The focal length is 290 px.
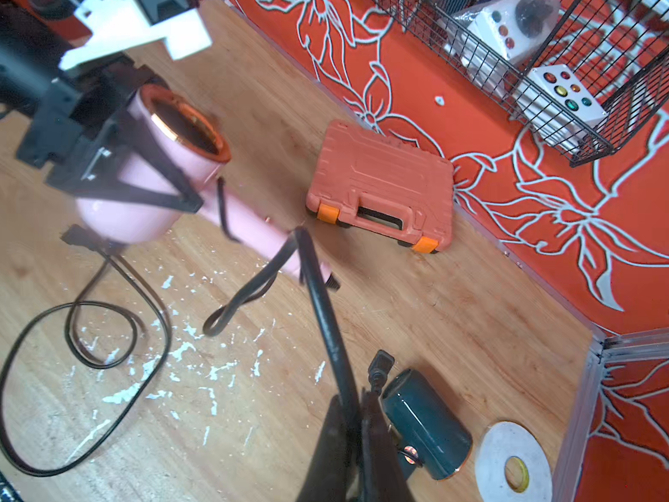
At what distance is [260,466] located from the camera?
0.379m

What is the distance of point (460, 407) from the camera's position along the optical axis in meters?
0.449

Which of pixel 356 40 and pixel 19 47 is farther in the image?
pixel 356 40

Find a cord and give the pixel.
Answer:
(329, 315)

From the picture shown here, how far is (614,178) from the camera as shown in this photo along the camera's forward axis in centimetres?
40.9

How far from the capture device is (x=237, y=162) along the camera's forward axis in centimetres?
54.3

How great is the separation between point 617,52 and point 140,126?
1.718 ft

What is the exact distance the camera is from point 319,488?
6.2 cm

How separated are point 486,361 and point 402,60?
20.82 inches

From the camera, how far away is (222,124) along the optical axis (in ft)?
1.868

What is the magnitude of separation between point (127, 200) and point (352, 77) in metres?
0.543

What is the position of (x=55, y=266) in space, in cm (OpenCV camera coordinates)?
(-38.2, 2.0, 42.5)

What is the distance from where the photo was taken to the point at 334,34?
59.2 cm

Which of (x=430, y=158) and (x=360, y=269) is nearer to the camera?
(x=360, y=269)

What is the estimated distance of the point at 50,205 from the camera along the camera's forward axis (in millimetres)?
454

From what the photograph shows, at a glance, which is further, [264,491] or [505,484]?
[505,484]

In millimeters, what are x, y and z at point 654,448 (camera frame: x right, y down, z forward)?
(482, 277, 405)

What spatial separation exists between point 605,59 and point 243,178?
553mm
